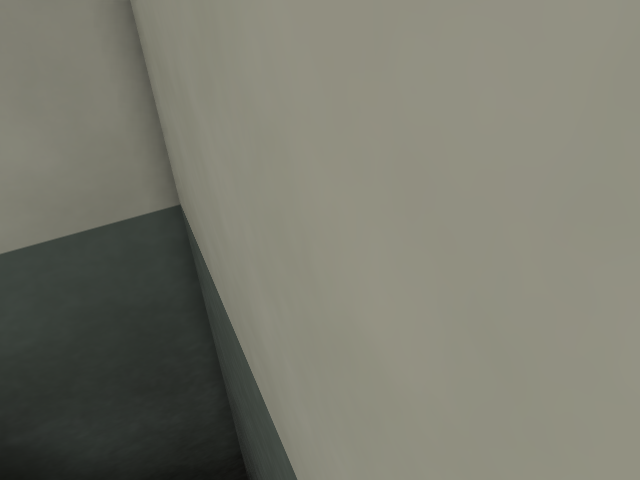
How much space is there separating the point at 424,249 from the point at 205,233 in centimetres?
44.7

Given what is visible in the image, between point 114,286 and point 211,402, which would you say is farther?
point 211,402

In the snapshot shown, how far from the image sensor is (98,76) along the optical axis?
0.564m

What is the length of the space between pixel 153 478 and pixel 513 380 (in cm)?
135.6

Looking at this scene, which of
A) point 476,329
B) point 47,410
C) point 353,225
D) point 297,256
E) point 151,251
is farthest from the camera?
point 47,410

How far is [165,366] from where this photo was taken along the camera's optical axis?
966mm

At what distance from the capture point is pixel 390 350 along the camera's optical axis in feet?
0.507

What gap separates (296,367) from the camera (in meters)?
0.299

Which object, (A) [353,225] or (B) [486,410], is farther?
(A) [353,225]

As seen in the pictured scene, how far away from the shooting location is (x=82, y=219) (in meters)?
0.674

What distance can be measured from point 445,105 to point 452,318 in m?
0.049

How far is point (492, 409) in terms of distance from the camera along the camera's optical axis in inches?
4.34

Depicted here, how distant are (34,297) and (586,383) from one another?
2.606 feet

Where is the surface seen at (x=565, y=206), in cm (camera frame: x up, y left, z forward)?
(0.5, -3.7, 7.4)

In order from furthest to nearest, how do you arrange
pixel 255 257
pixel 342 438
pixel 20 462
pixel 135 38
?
1. pixel 20 462
2. pixel 135 38
3. pixel 255 257
4. pixel 342 438

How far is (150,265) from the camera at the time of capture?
78.1 cm

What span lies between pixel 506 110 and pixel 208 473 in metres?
1.483

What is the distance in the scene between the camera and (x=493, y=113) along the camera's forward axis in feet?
0.270

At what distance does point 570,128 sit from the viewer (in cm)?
6.9

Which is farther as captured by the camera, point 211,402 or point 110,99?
point 211,402

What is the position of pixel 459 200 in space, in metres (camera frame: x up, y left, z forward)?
(0.008, -0.028, 0.098)

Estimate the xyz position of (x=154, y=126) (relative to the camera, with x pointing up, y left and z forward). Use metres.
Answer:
(0.146, 0.213, 0.633)

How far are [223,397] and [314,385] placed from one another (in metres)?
0.938
